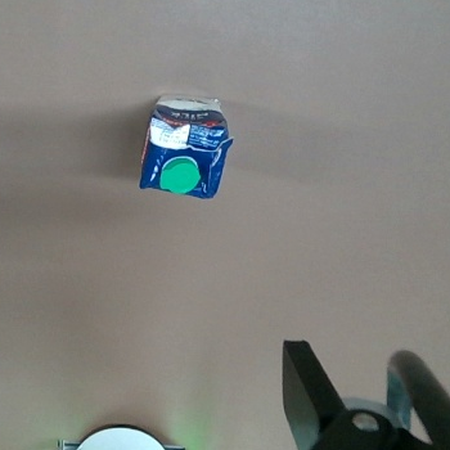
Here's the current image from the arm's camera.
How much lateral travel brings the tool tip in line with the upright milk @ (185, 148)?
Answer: 27 mm to the right.
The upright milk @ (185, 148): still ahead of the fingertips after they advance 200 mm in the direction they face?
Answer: Yep.
